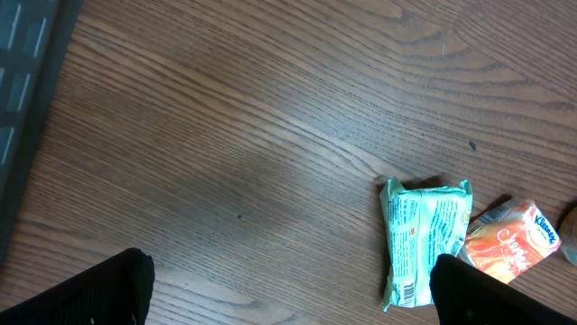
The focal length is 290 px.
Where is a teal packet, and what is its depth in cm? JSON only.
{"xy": [427, 212], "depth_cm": 23.8}
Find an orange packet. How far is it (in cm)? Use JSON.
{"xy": [511, 239], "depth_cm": 24.8}
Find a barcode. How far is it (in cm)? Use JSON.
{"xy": [409, 287], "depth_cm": 25.1}
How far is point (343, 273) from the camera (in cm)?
27.0
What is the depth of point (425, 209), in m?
0.238
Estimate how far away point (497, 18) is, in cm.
25.5
